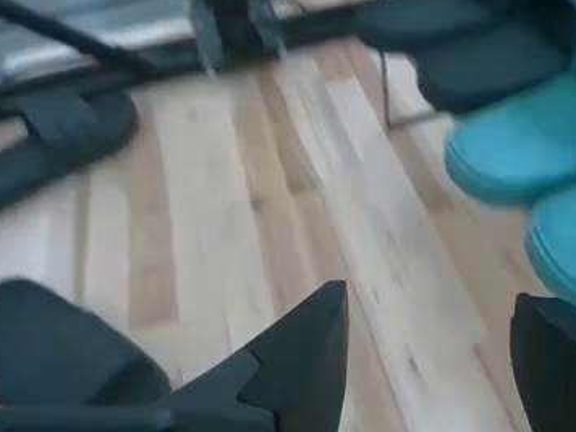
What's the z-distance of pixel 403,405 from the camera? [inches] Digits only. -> 16.3
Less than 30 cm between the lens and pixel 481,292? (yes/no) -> No.
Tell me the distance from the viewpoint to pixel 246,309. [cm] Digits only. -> 50.9
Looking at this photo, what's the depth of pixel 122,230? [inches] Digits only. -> 24.1
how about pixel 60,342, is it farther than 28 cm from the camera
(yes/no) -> Yes.
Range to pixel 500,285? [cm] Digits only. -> 46.4
